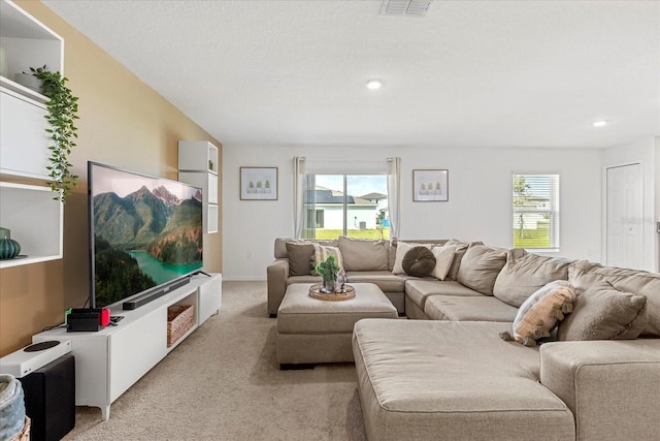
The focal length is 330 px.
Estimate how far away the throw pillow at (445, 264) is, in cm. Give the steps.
Edges: (444, 245), (444, 279)
Real span ≈ 37.3 cm
Span in pixels = 279 - 245 = 34 px
Depth = focal length · real span / span in pixels = 330 · 37.3 / 34 = 362.0 cm
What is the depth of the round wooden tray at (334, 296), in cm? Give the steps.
Edges: (308, 291), (355, 294)
Real span ≈ 38.8 cm
Span in pixels = √((355 - 308)² + (294 - 291)²) = 47 px
Depth = focal length · real span / span in pixels = 330 · 38.8 / 47 = 272.4 cm
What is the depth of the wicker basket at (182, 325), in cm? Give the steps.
Edges: (172, 306), (171, 346)
Real span ≈ 34.0 cm
Span in pixels = √((172 - 171)² + (346 - 306)²) = 40 px
Depth = focal length · real span / span in pixels = 330 · 34.0 / 40 = 280.5 cm
